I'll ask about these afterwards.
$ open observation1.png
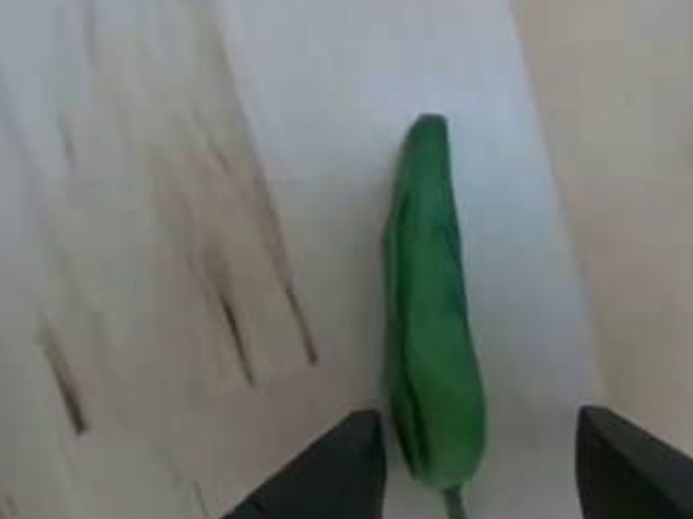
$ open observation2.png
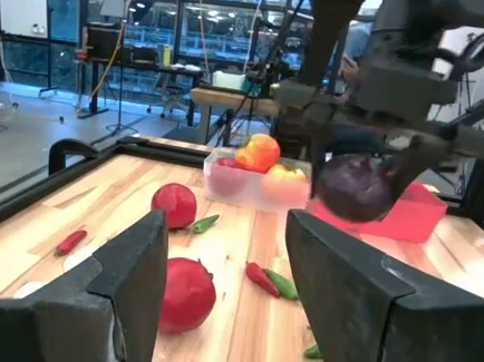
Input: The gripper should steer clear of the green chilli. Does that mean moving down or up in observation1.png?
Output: down
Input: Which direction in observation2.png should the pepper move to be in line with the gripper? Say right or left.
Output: left
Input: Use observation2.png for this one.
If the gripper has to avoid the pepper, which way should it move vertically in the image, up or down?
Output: up
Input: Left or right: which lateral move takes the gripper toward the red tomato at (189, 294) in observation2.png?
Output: left
